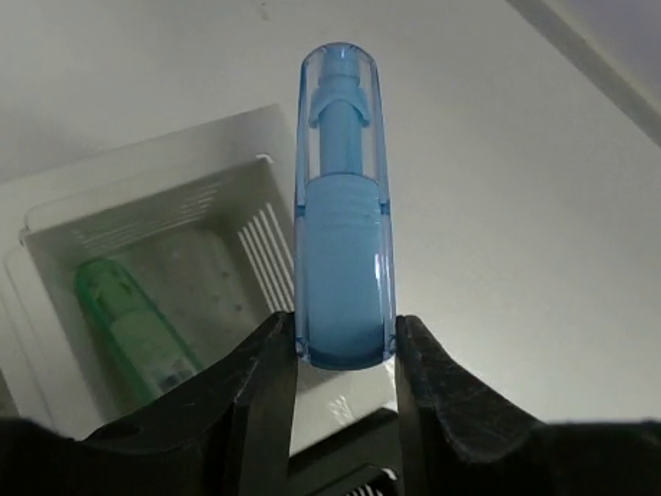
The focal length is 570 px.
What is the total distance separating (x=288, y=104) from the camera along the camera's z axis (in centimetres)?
32.1

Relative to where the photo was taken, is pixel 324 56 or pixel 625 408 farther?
pixel 625 408

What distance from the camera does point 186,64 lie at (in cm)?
30.8

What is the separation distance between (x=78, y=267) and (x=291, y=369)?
14.7 centimetres

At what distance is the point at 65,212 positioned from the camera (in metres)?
0.162

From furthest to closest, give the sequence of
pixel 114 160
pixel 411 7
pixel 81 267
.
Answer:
pixel 411 7 > pixel 81 267 > pixel 114 160

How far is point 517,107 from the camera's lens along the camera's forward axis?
369 mm

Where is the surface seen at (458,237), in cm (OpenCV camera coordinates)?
(7.9, -0.7, 34.2)

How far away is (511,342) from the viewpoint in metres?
0.343

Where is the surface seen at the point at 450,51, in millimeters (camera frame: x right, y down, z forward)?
(77, -126, 359)

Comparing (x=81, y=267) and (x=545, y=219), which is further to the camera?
(x=545, y=219)

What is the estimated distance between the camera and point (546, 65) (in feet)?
1.252

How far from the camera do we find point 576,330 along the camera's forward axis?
0.358 m

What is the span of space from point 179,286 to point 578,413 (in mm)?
259

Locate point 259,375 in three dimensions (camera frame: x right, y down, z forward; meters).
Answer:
(-0.012, 0.022, 0.099)

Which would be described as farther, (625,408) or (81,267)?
(625,408)

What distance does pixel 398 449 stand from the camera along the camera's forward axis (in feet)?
0.589

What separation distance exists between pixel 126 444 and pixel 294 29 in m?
0.302

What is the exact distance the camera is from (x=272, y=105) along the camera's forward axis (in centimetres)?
18.7

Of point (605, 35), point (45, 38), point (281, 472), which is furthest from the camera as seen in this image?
point (605, 35)

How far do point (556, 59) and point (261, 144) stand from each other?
0.944ft

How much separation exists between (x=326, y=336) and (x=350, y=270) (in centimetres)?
1.7

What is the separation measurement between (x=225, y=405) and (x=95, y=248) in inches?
5.88
